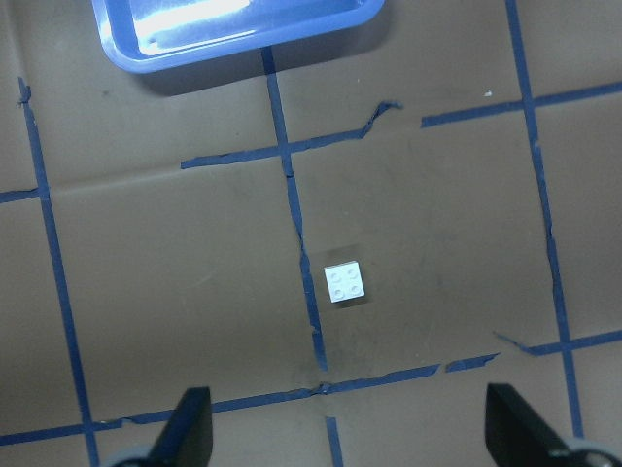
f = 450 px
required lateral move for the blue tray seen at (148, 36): left
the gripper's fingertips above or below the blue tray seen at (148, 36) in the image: below
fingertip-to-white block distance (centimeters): 26
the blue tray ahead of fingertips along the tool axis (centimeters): 30
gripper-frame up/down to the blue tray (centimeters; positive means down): -22
